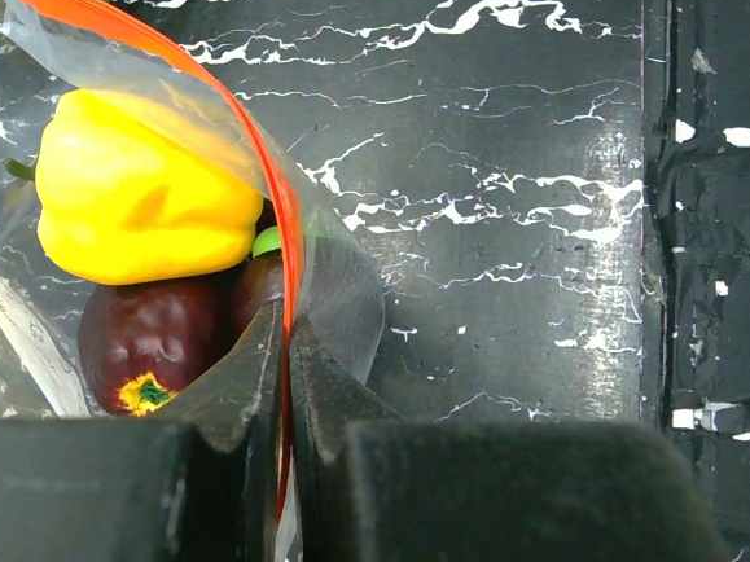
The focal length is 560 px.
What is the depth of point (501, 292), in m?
0.338
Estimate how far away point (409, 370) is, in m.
0.344
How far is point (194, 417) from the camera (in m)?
0.082
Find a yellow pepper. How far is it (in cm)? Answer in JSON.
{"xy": [148, 218], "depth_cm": 20.2}
